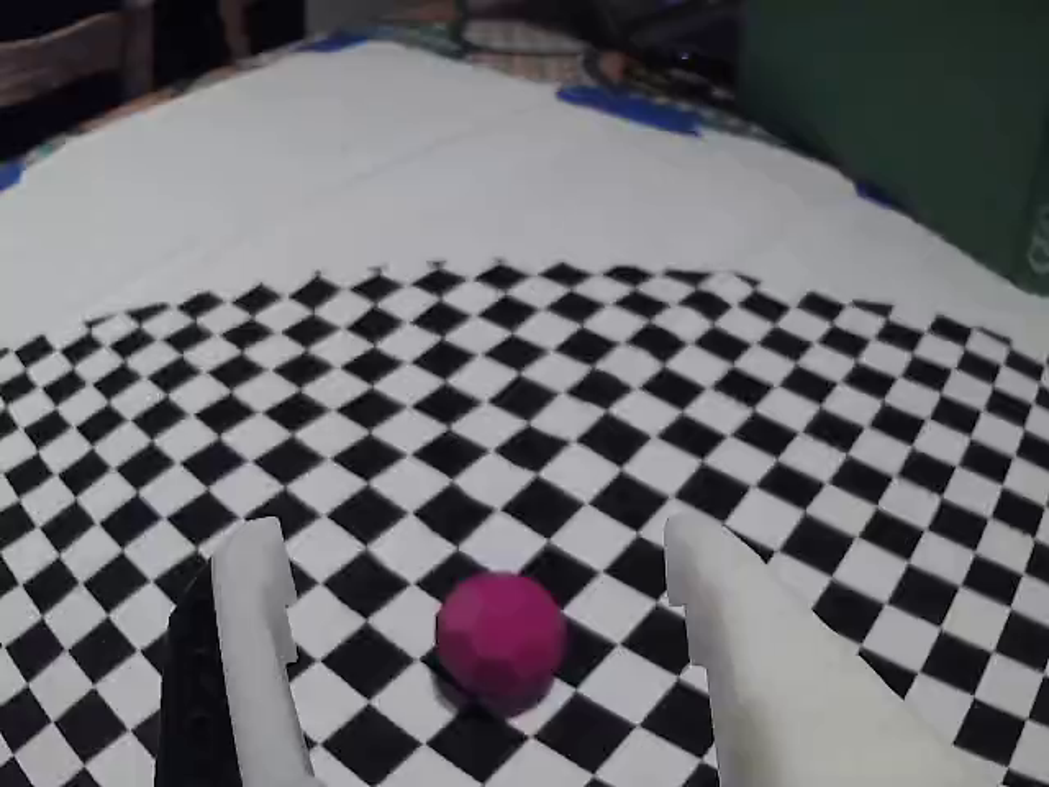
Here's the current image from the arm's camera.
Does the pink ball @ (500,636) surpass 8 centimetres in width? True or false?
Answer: false
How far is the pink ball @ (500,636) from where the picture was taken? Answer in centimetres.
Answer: Approximately 21.1 centimetres.
